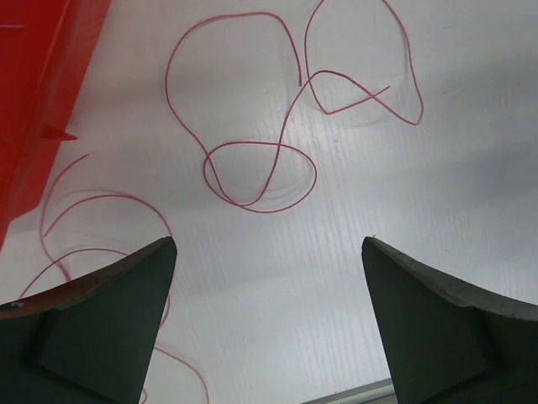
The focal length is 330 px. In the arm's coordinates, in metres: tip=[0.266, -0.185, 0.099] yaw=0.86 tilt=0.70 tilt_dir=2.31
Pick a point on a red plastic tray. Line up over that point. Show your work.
Red plastic tray: pixel (45, 54)
Going straight down, the gripper lands at: (245, 210)
Gap right in the image ≈ -0.089 m
Gap up in the image ≈ 0.086 m
Image right, in the arm's axes = (cos(yaw), sin(yaw)) = (cos(0.86), sin(0.86)) = (0.652, 0.758)
Image up, in the arm's axes = (-sin(yaw), cos(yaw)) = (-0.758, 0.652)
Move = gap right · image right + gap up · image up = -0.089 · (0.652, 0.758) + 0.086 · (-0.758, 0.652) = (-0.123, -0.011) m
Target = tip + move = (0.266, -0.185) + (-0.123, -0.011) = (0.143, -0.196) m
Length of the move = √((-0.123)² + (-0.011)²) = 0.123 m
Lined up before moving (within 0.02 m)? 0.123 ≥ 0.02, so no
